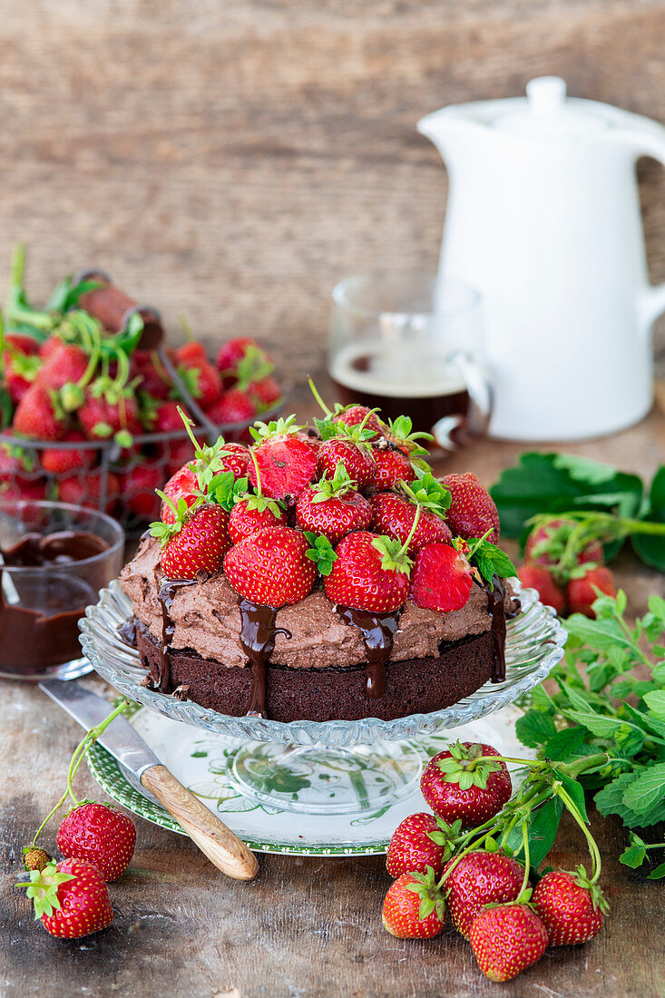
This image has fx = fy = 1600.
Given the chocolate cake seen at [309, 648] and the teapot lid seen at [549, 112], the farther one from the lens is the teapot lid.
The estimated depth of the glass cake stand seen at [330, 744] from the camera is 28.0 inches.
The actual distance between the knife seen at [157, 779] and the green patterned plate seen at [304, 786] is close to 2.9 inches.
